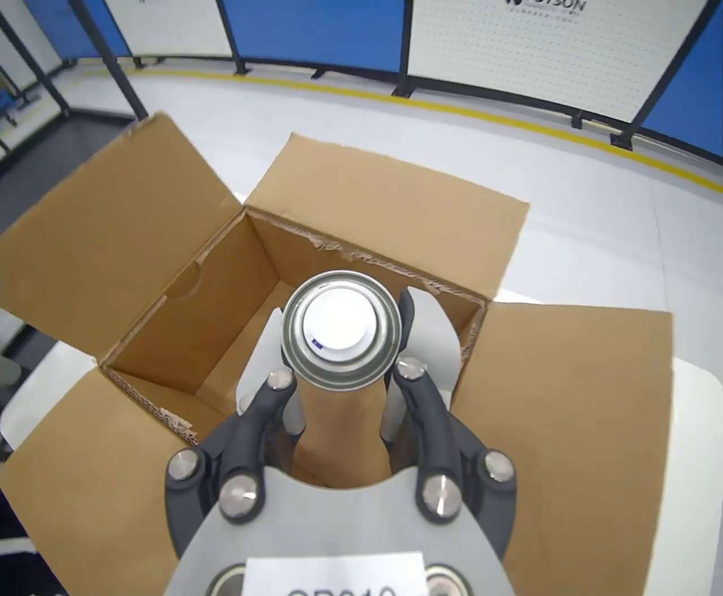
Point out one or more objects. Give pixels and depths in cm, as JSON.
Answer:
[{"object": "open box", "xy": [362, 186], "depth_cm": 31.6}, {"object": "spray can", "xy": [342, 338], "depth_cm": 9.8}]

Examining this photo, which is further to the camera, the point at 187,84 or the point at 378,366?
the point at 187,84

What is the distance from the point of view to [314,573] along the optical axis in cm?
4.9

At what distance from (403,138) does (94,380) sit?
1927 millimetres

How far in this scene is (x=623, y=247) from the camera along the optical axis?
49.12 inches

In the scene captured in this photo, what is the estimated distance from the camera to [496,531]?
0.06 metres

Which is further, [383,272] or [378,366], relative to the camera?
[383,272]

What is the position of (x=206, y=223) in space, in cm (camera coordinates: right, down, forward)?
(-17.0, -8.8, 31.1)

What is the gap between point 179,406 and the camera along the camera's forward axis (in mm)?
279

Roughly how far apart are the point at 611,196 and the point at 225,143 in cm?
236.3

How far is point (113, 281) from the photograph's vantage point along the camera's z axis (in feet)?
0.83

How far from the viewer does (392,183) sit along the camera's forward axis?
0.31 metres

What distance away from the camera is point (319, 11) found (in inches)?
69.08

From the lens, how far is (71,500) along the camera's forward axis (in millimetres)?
187

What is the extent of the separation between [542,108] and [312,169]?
2215 mm

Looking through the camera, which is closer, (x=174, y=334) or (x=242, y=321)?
(x=174, y=334)

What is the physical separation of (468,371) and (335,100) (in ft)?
7.66

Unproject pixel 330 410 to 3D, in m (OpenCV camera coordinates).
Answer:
(-0.031, 0.148, 0.365)
